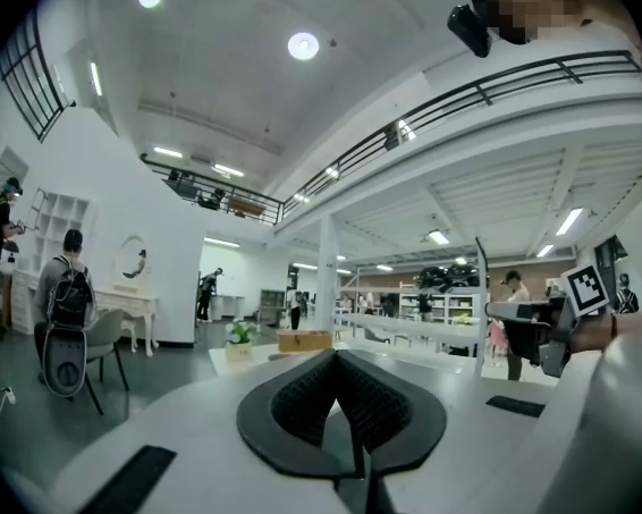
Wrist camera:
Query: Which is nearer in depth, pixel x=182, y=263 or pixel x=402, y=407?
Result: pixel x=402, y=407
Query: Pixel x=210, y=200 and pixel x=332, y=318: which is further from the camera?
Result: pixel x=210, y=200
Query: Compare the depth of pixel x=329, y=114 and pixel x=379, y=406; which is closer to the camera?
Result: pixel x=379, y=406
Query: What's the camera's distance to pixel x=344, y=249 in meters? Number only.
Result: 4.83
